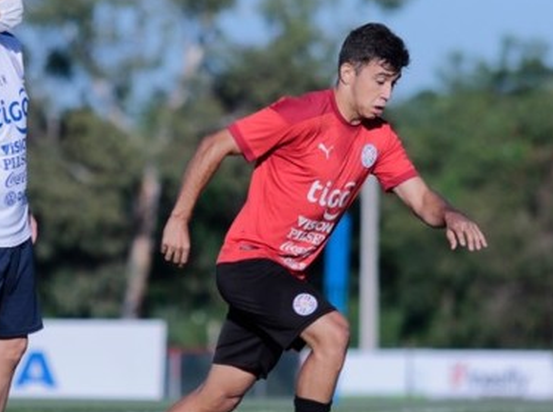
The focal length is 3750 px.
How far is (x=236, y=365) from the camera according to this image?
51.6 ft

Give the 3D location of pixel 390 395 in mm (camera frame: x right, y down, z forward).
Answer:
(1835, 3043, 60320)

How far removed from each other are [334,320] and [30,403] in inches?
764

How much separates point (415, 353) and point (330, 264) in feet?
60.8

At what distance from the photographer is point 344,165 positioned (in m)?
15.8

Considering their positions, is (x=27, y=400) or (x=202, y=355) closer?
(x=27, y=400)

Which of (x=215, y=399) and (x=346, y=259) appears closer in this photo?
(x=215, y=399)

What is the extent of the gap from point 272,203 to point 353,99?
21.9 inches

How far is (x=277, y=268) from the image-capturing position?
51.3 feet

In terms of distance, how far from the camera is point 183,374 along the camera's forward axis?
170 feet

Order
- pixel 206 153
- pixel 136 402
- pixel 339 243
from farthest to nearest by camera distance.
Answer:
pixel 339 243 > pixel 136 402 > pixel 206 153

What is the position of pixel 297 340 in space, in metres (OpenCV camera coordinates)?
(0.09, 0.56, 15.55)

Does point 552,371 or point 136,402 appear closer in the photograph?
point 136,402

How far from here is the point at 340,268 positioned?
5182cm

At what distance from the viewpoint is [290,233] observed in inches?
620

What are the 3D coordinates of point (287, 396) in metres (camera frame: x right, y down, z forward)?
(0.16, 2.76, 54.34)

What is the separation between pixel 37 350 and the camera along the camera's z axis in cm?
4208

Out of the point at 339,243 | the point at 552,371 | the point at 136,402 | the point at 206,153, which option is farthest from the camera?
the point at 552,371

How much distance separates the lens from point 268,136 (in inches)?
610

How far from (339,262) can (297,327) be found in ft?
119

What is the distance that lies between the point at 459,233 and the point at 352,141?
71 cm

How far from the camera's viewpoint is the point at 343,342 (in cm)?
1545

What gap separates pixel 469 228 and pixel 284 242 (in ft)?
2.66
